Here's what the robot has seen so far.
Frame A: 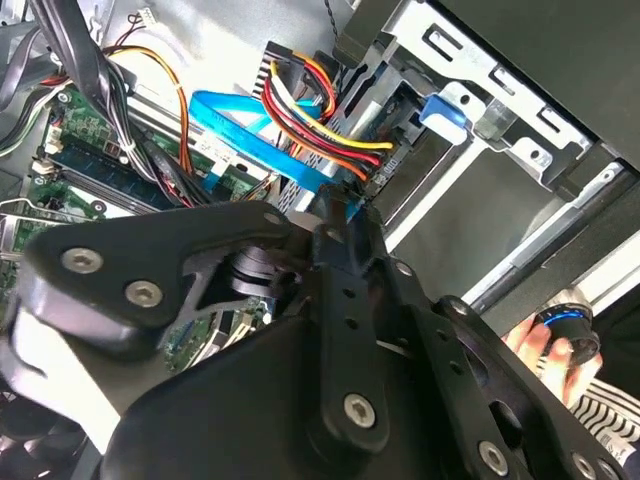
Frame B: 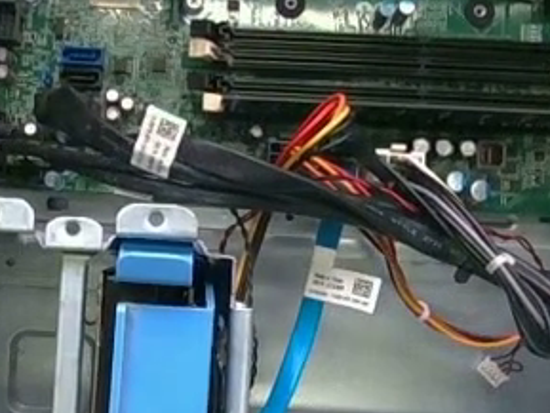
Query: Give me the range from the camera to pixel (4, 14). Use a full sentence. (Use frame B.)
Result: Pixel (4, 14) sits 0.291 meters from the camera.
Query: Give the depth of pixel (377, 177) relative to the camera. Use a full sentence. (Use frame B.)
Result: Seen from the camera, pixel (377, 177) lies at a depth of 0.263 meters.
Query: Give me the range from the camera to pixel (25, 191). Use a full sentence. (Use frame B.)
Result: The distance from the camera to pixel (25, 191) is 0.302 meters.
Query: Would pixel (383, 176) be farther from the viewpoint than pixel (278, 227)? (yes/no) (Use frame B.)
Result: No
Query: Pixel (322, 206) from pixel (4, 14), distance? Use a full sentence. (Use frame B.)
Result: The vector from pixel (322, 206) to pixel (4, 14) has a length of 0.152 meters.
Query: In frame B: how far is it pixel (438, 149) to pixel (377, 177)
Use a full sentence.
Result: The real-world distance between pixel (438, 149) and pixel (377, 177) is approximately 0.051 meters.
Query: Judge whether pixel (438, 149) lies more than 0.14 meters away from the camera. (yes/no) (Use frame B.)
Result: Yes
